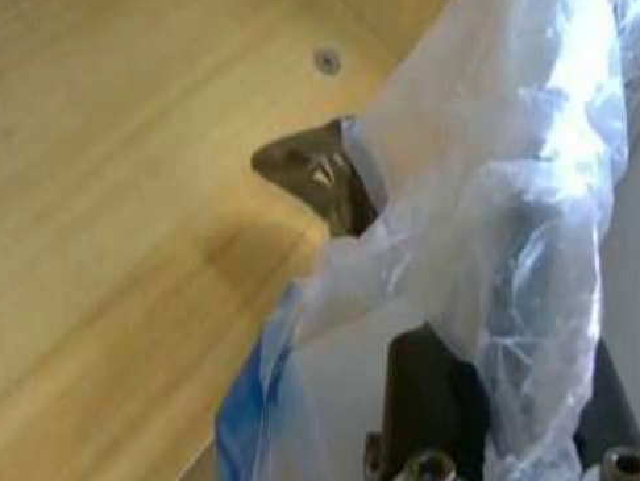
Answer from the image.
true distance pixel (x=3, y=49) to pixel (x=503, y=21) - 0.249 m.
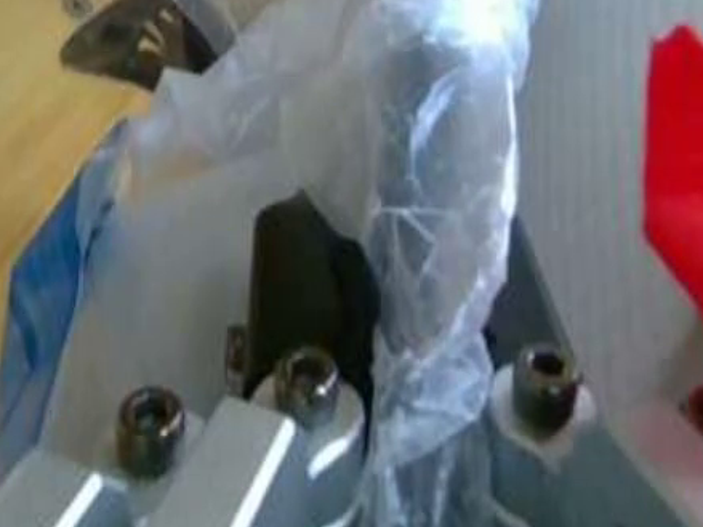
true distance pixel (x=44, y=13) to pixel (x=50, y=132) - 0.051 m.
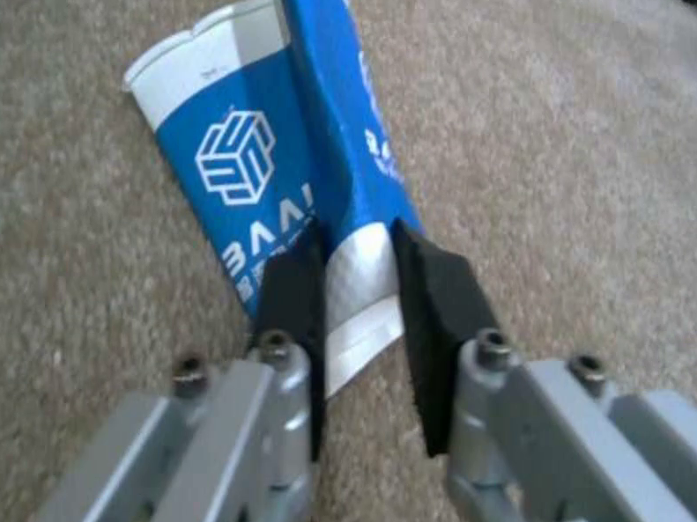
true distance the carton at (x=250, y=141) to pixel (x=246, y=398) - 0.086 m.
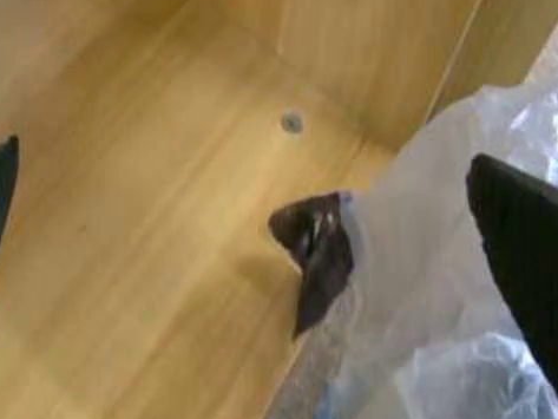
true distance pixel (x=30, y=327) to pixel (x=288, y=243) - 0.154 m.
